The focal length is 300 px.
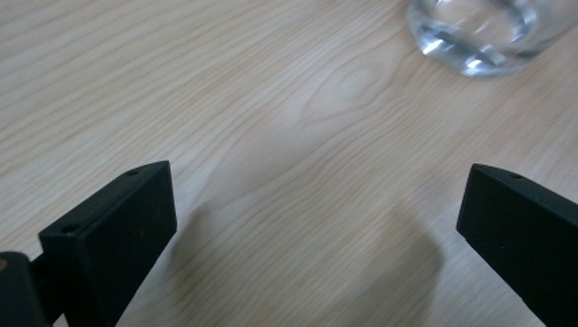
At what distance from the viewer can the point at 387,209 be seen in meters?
0.108

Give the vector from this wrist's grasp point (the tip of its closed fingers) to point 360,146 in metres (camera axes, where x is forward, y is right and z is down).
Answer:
(0.005, 0.019, -0.014)

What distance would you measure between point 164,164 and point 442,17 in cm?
14.7

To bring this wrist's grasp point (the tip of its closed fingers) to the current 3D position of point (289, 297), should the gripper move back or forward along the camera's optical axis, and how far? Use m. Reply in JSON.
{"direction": "back", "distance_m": 0.018}

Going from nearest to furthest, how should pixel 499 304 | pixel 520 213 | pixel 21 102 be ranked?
pixel 520 213
pixel 499 304
pixel 21 102

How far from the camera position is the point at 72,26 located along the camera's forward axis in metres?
0.139

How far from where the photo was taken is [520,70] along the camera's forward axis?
0.446 feet

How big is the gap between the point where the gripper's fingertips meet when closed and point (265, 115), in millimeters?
35

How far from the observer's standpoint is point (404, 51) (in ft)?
0.457

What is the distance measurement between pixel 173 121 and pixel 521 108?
0.149 metres

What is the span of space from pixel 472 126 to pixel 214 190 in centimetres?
10.8

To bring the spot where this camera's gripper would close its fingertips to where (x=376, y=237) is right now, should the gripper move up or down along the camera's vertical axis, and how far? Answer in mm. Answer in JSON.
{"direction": "down", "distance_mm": 19}

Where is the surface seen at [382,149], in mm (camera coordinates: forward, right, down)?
(118, 37, -6)

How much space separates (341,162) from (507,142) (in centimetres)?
7.0

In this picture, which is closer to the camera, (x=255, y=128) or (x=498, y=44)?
(x=255, y=128)

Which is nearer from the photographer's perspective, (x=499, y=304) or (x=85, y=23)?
(x=499, y=304)

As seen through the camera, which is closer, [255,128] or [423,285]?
[423,285]

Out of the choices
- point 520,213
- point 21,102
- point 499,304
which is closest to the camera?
point 520,213

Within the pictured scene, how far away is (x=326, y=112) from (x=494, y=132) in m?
0.071

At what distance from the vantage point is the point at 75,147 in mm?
114

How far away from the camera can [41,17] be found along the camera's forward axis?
0.463ft

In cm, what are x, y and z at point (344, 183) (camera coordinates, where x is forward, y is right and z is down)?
(11.2, 2.1, 0.7)

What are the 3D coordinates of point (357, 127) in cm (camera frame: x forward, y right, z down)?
(12.2, 2.8, -1.5)

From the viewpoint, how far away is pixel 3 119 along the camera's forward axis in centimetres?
11.8

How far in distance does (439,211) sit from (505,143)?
0.044 metres

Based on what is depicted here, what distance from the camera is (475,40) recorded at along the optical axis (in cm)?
14.0

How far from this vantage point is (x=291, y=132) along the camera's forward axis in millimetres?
120
